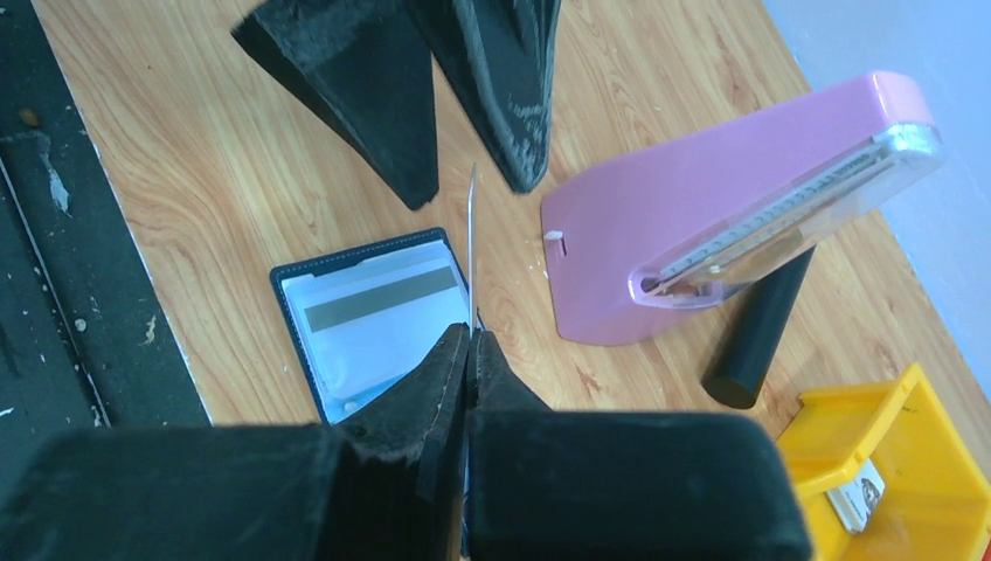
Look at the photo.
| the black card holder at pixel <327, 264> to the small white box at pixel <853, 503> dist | 429 millimeters |
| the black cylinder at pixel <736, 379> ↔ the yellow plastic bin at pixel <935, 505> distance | 196 millimeters |
